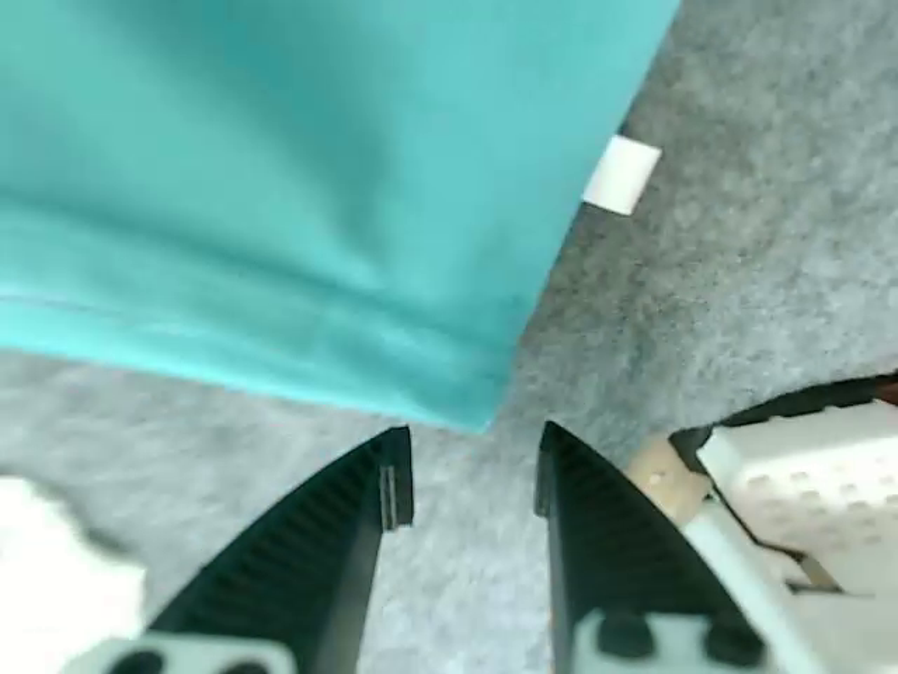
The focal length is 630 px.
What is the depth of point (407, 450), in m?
0.126
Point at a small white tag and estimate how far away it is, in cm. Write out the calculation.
Pixel: (623, 176)
Endpoints: (597, 164), (644, 186)
Span in the image = √((644 − 597)² + (186 − 164)²) = 52 px
True span ≈ 1.1 cm
Depth = focal length × true span / span in the image = 630 × 1.1 / 52 = 13.3 cm
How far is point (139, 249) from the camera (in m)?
0.124
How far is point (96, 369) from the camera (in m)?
0.137
